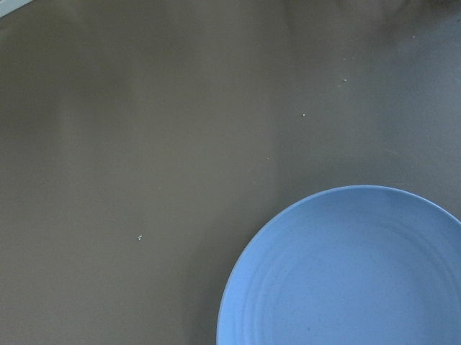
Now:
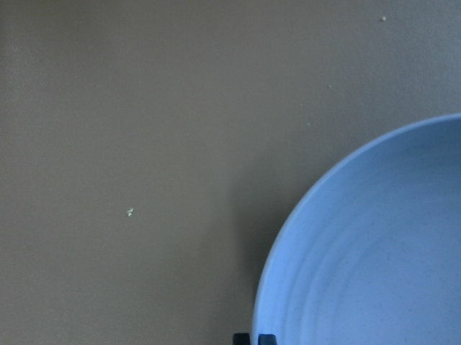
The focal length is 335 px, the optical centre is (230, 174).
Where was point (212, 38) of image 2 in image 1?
[194, 125]
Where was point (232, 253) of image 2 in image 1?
[204, 263]
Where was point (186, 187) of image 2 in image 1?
[176, 221]
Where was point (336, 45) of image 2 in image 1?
[274, 130]
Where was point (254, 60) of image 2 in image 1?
[221, 140]
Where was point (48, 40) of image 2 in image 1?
[89, 125]
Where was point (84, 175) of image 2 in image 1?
[111, 212]
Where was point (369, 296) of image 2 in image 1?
[290, 292]
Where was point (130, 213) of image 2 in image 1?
[139, 238]
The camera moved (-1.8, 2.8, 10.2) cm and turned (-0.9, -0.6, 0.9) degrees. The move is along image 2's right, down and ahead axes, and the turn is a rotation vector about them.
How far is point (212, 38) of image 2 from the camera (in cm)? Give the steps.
Match in image 1: (194, 125)
Lens distortion: small
Corrected for the turn = (194, 125) rotated by (0.9, 0.6, -0.9) degrees = (197, 120)
Disparity in y = 120 - 38 = 82 px
Pixels from centre = 120 - 174 = -54 px
Depth = (focal length × move down - pixels from centre × move ahead) / disparity = (335 × 2.8 - (-54) × 10.2) / 82 = (938 - (-550.8)) / 82 = 1488.8 / 82 = 18.2 cm
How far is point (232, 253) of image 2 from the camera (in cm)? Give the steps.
Match in image 1: (204, 263)
Lens distortion: small
Corrected for the turn = (204, 263) rotated by (0.9, 0.6, -0.9) degrees = (209, 258)
Disparity in x = 209 - 232 = -23 px
Pixels from centre = 209 - 230 = -21 px
Depth = (focal length × move right - pixels from centre × move ahead) / disparity = (335 × (-1.8) - (-21) × 10.2) / (-23) = (-603 - (-214.2)) / (-23) = -388.8 / (-23) = 16.9 cm
